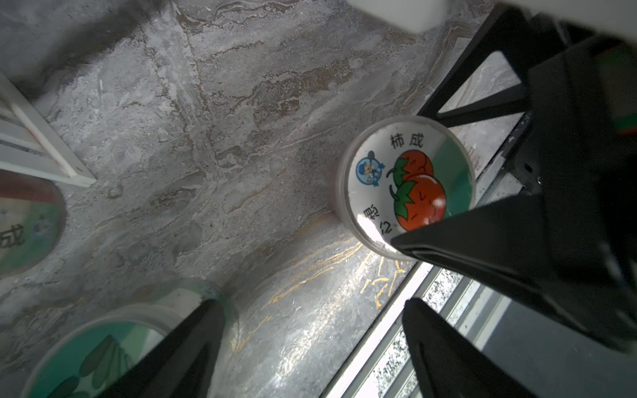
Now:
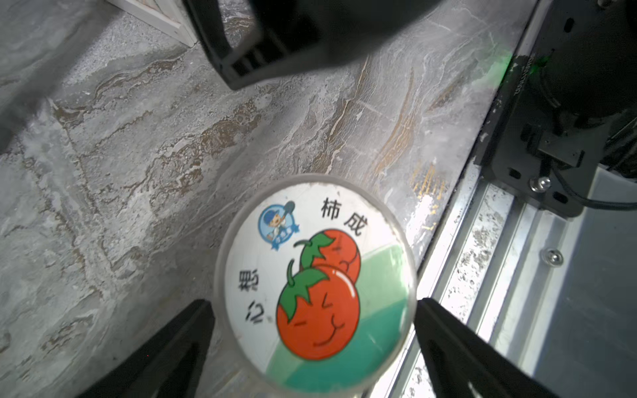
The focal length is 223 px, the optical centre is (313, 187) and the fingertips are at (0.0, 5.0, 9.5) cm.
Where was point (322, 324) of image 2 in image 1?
[426, 209]
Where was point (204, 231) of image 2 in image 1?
[295, 149]
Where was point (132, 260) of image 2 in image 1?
[234, 156]
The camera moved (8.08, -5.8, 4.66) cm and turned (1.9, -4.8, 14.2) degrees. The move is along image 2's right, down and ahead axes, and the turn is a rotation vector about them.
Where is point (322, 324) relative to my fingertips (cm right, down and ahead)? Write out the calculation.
Match in image 1: (426, 209)
Lens distortion: small
With the camera's turn undone = (426, 209) rotated by (-1.9, 4.8, -14.2) degrees = (454, 185)
Disparity in y = 185 - 324 = -139 px
Pixels from centre = 185 - 187 = -2 px
Depth = (focal length * move down - pixels from centre * move ahead) / disparity = (223 * (-5.8) - (-2) * 4.66) / (-139) = (-1293.4 - (-9.32)) / (-139) = -1284.08 / (-139) = 9.2 cm
Right of the camera ~ 0.4 cm
Down from the camera ~ 5.3 cm
From the fingertips = (right, down, depth) - fingertips = (0.4, 5.3, 9.2) - (0.0, 5.0, 9.5) = (0.4, 0.3, -0.3) cm
Between the fingers? yes
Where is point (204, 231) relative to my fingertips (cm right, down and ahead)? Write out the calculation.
Match in image 1: (295, 149)
Lens distortion: small
With the camera's turn undone = (295, 149) rotated by (-1.9, 4.8, -14.2) degrees = (306, 160)
Disparity in x = 306 - 204 = 102 px
Pixels from centre = 306 - 313 = -7 px
Depth = (focal length * move right - pixels from centre * move ahead) / disparity = (223 * 8.08 - (-7) * 4.66) / 102 = (1801.84 - (-32.62)) / 102 = 1834.46 / 102 = 18.0 cm
Right of the camera ~ -8.8 cm
Down from the camera ~ 3.3 cm
From the fingertips = (right, down, depth) - fingertips = (-8.8, 3.3, 18.0) - (0.0, 5.0, 9.5) = (-8.8, -1.7, 8.5) cm
Between the fingers? no
